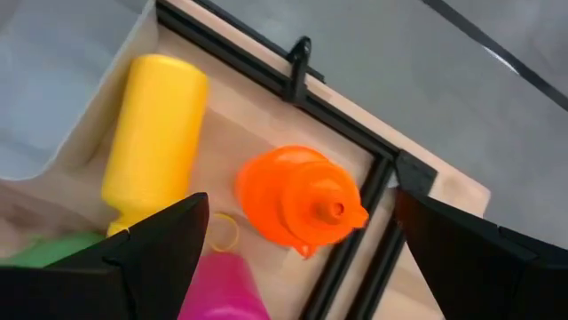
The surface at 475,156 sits 56.7 in from the camera.
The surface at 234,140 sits 12.8 in from the camera.
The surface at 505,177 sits 58.2 in from the camera.
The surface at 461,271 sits 3.0 in from the camera.
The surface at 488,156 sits 57.5 in from the camera.
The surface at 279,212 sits 6.4 in from the camera.
